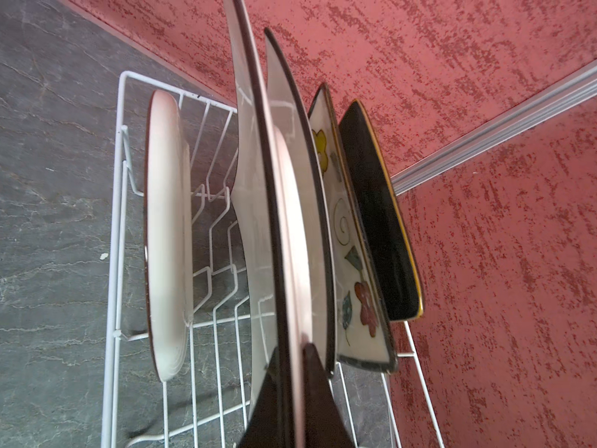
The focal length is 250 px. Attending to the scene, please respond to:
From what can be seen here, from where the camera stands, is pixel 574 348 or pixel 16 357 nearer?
pixel 16 357

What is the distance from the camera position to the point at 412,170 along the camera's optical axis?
1.926ft

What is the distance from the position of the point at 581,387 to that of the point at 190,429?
1.518 ft

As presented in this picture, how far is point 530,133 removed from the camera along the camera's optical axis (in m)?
0.450

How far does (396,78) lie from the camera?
40.8 centimetres

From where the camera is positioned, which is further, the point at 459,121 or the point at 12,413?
the point at 459,121

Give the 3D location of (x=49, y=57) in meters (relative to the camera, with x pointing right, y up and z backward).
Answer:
(-0.290, 0.181, -0.278)

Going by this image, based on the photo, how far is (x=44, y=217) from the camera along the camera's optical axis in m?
0.234

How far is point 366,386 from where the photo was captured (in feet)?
1.350

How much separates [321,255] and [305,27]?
0.346m

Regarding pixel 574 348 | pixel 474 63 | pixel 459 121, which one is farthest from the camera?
pixel 459 121

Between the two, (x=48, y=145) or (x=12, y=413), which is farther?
(x=48, y=145)

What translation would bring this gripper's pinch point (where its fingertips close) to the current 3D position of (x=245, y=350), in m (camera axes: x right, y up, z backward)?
(-0.061, -0.096, -0.214)

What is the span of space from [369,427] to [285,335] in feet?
1.396

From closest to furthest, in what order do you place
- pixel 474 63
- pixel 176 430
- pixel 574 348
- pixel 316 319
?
1. pixel 316 319
2. pixel 176 430
3. pixel 574 348
4. pixel 474 63

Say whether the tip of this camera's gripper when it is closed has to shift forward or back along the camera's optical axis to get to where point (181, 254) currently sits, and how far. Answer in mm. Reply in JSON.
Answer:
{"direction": "forward", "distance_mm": 34}

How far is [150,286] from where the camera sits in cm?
11.5

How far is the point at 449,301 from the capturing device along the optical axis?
473mm

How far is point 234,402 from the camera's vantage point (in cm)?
28.2

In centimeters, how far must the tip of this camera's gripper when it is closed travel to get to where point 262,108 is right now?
8.5

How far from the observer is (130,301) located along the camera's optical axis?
0.837ft

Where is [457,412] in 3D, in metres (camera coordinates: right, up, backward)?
(0.253, -0.282, -0.417)

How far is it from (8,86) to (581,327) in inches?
28.36

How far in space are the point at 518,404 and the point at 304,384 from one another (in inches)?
18.33

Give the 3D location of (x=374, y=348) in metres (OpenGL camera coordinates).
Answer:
(0.048, -0.074, -0.164)

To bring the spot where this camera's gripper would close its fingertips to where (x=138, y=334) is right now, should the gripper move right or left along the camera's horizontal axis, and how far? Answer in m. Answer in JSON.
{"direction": "left", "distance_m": 0.157}
